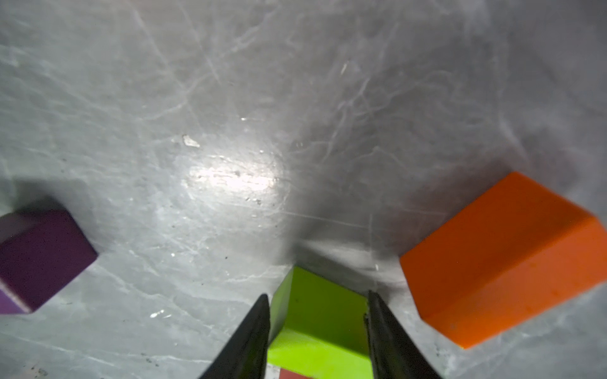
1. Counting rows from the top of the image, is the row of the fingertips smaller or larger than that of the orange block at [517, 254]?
The row number is larger for the fingertips.
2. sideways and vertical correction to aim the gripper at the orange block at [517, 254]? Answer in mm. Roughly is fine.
The move is 67 millimetres right and 38 millimetres up.
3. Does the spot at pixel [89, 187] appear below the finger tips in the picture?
No.
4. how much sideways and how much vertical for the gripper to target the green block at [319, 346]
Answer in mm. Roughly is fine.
Translate 4 millimetres right and 9 millimetres down.
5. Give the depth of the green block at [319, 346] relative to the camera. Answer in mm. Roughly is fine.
The depth is 90 millimetres.
